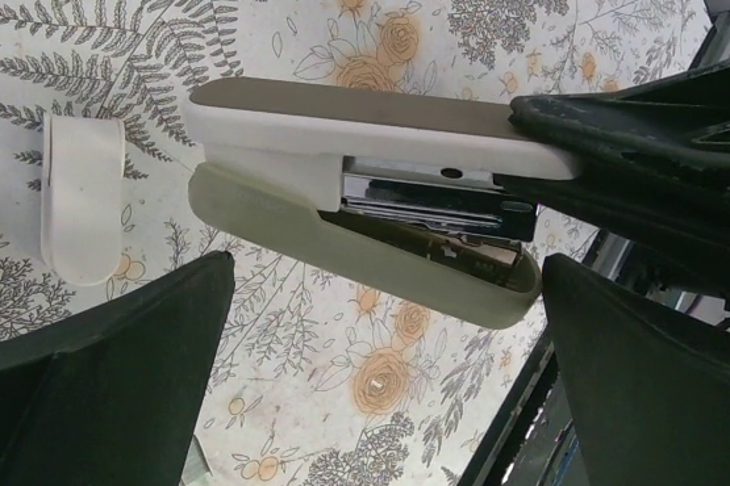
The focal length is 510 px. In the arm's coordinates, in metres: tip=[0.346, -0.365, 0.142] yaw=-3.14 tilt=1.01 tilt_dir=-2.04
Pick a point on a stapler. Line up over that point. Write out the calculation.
Stapler: at (371, 185)
Going straight down, the gripper lands at: (383, 259)
Offset right in the picture ~ -0.010 m
Offset up in the picture ~ 0.022 m
Picture right, in the arm's axes = (cos(yaw), sin(yaw)) = (cos(-3.14), sin(-3.14)) = (-1.000, -0.002)
Picture up, in the arm's axes = (-sin(yaw), cos(yaw)) = (0.002, -1.000)
Move = offset right * picture right + offset up * picture up = -0.010 * (-1.000, -0.002) + 0.022 * (0.002, -1.000) = (0.010, -0.022) m
Target = tip + move = (0.346, -0.365) + (0.010, -0.022) = (0.356, -0.387) m
Distance to move = sqrt(0.010**2 + (-0.022)**2) = 0.024 m
Lined up before the move (within 0.02 m)? 0.024 >= 0.02, so no
